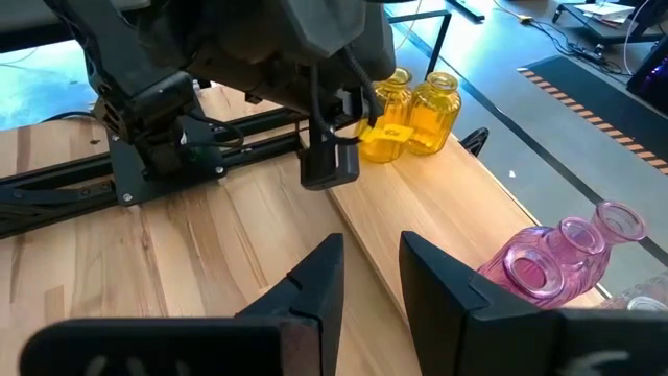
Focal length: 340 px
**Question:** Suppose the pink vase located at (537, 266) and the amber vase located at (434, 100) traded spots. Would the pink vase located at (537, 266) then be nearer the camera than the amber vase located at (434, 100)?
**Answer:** no

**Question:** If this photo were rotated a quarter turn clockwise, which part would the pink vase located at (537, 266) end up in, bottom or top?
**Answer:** bottom

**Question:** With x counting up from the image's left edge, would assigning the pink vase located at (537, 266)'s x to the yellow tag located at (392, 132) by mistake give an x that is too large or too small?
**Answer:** too large

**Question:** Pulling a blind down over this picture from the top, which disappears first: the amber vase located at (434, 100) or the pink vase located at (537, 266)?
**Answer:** the amber vase

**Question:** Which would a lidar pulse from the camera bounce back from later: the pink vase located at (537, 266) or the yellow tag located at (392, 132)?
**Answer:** the yellow tag

